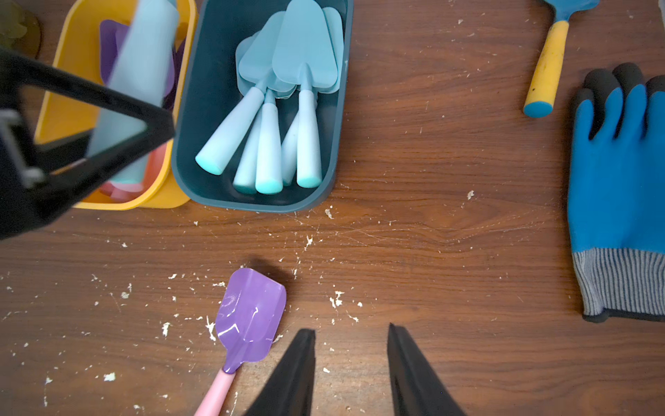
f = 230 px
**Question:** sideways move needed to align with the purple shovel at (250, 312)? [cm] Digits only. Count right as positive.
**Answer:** -10.0

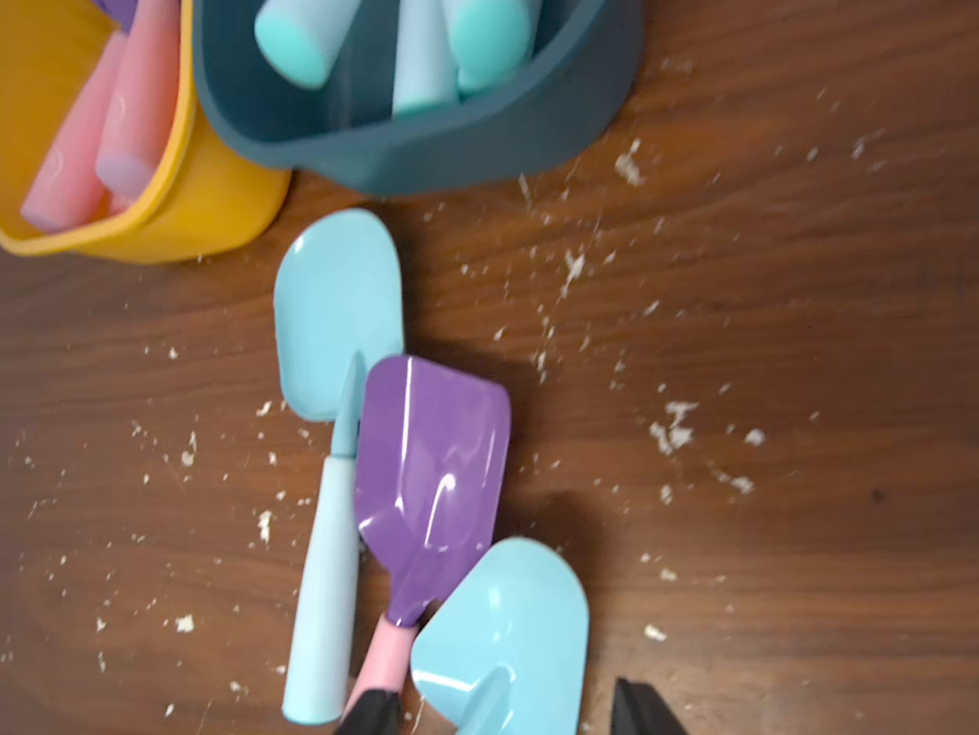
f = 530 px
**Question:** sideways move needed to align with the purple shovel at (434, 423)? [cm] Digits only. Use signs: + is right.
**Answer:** -2.5

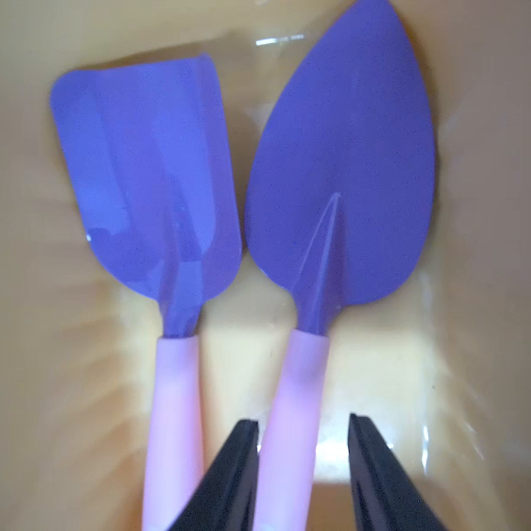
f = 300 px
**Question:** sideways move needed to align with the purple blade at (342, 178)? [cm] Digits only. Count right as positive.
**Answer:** 1.5

